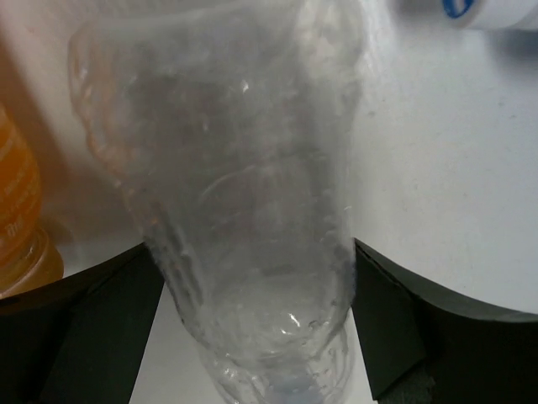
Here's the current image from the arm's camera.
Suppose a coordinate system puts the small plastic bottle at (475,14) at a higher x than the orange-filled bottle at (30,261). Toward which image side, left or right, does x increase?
right

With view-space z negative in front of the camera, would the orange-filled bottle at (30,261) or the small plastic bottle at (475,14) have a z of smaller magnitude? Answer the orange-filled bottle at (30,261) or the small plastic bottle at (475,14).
the small plastic bottle

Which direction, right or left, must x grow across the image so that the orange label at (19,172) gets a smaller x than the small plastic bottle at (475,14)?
right

